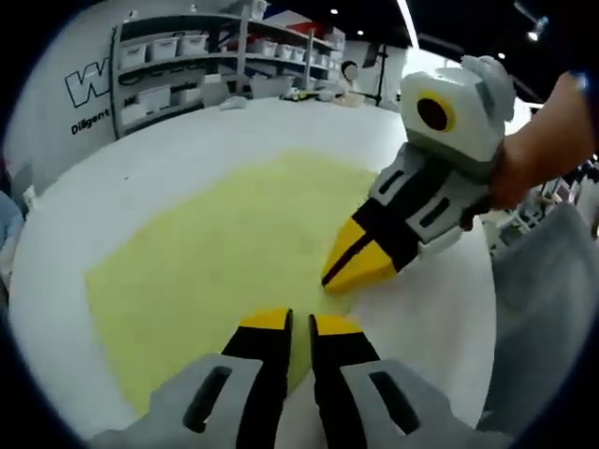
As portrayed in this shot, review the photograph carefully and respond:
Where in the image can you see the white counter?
(112, 178)

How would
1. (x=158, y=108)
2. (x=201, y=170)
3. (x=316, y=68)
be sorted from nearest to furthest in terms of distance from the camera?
(x=201, y=170), (x=158, y=108), (x=316, y=68)

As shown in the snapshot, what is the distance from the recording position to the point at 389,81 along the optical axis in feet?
13.020

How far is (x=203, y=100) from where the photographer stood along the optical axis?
1.564m

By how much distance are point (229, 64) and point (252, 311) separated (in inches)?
126.71

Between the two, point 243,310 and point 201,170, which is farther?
point 201,170

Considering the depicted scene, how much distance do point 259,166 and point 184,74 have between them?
2693 millimetres

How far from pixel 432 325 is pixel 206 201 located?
0.266 metres

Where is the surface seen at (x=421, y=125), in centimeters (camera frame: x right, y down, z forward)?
(7.9, -6.5, 10.4)

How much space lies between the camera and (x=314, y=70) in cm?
341.8

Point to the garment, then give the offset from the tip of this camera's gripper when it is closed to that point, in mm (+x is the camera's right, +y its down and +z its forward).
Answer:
[215,253], offset (-75, -25, 39)

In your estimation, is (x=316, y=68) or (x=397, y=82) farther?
(x=397, y=82)

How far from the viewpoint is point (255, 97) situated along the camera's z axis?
1.150 m

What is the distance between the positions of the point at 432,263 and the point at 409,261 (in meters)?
0.097

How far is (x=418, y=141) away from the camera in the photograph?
0.123 meters

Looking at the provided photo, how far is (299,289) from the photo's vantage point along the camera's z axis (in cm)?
14.7

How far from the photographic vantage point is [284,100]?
3.452 feet

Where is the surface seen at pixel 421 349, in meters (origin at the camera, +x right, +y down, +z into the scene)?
(0.090, 0.095, 0.108)

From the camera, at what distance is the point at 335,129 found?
528mm
